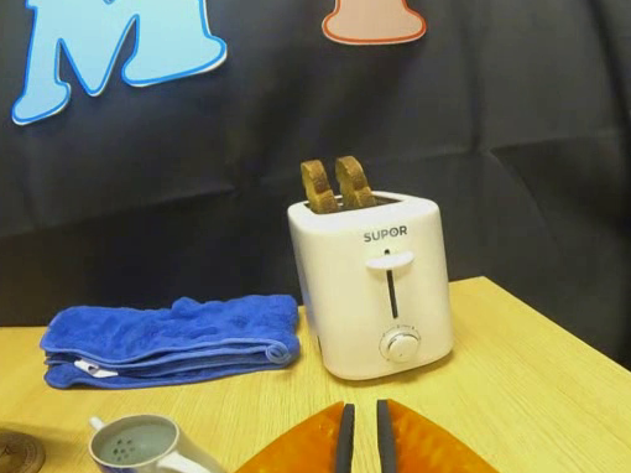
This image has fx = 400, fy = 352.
Query: i wonder if the white toaster at (371, 282) is wider than 7 in
True or false?
Result: false
Query: What is the true 3D distance from the white toaster at (371, 282) to the folded blue towel at (173, 338)? (in inches)
Result: 9.3 in
Query: Which has more distance from the camera: the folded blue towel at (173, 338) or the wooden table at (582, 437)?
Result: the folded blue towel
